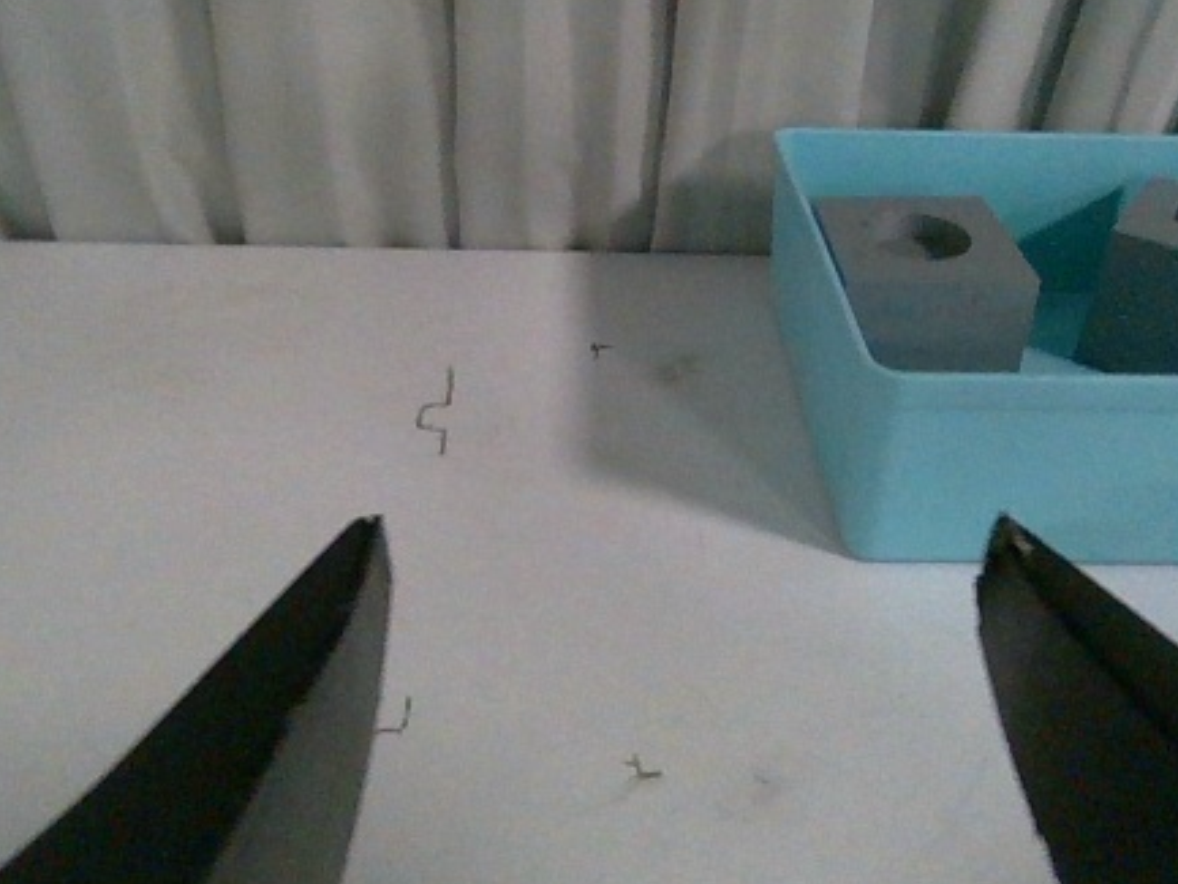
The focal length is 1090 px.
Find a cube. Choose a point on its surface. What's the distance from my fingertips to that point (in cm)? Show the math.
Where the fingertips would meet: at (656, 527), depth: about 10.2 cm
Cube: at (939, 284), depth: about 49.0 cm
Ahead = object depth - fingertip depth = 49.0 - 10.2 = 38.8 cm
Right of the fingertips: about 16.2 cm
Down from the fingertips: about -2.8 cm
Straight-line distance = sqrt(ahead^2 + right^2 + down^2) = sqrt(38.8^2 + 16.2^2 + (-2.8)^2) = 42.1 cm
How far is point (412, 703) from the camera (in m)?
0.396
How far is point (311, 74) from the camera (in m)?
0.602
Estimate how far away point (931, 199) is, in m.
0.557
